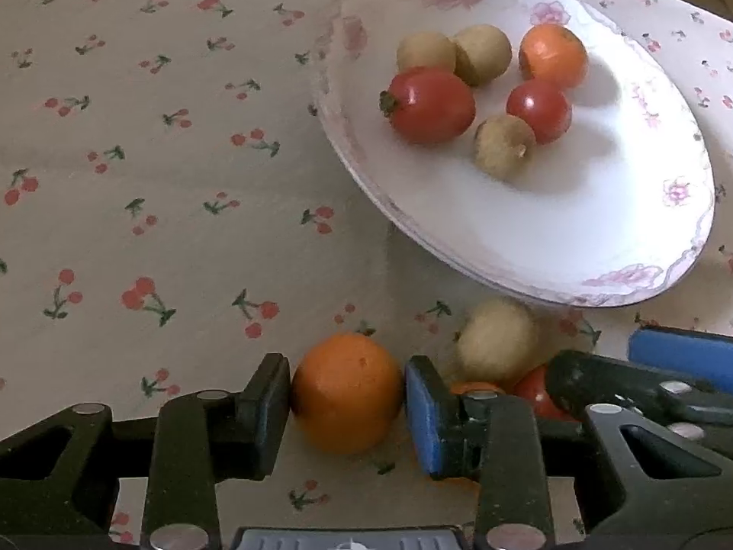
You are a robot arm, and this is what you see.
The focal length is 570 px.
<question>Which way must the white flowered plate located at 609,217 move to reach the red fruit located at 426,103, left or right?
Options: left | right</question>
<answer>left</answer>
<question>Is the white flowered plate located at 609,217 down or up from the red fruit located at 426,103, going by the image?
Options: down | up</question>
<answer>down</answer>
<question>Do you think the red fruit located at 426,103 is narrow enough for the gripper fingers if they open to 0.6 inches?
Options: No | Yes</question>
<answer>No</answer>
